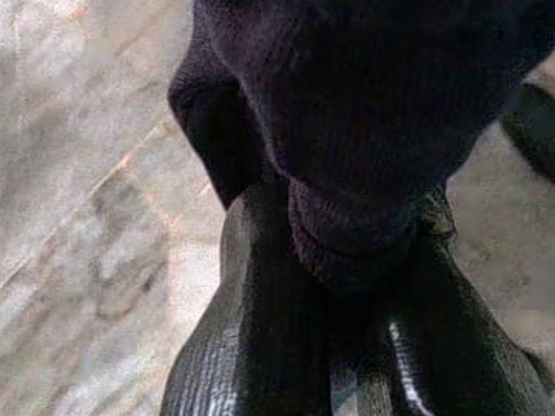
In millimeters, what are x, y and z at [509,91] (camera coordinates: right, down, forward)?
(23, -12, 61)

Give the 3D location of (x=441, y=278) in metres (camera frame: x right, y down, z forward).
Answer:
(0.018, 0.007, 0.067)

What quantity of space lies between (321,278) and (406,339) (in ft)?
0.040

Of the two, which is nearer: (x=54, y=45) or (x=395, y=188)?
(x=395, y=188)

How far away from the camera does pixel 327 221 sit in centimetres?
6.7

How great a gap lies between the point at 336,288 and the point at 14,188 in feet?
2.360

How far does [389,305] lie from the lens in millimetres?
65

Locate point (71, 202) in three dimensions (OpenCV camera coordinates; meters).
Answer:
(-0.234, -0.006, 0.715)

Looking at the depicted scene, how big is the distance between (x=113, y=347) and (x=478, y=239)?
1.383 feet

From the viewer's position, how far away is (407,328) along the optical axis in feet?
0.205

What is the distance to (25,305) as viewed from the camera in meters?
0.713

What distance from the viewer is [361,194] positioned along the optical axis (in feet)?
0.204

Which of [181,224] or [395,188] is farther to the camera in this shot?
[181,224]

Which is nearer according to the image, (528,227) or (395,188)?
(395,188)

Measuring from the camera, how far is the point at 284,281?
0.225ft

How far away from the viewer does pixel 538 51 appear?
0.203ft

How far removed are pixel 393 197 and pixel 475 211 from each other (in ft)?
2.123

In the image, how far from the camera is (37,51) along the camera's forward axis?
2.397 ft

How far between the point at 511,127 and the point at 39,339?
0.574m

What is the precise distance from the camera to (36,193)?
71.8cm

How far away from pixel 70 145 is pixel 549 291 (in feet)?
1.825
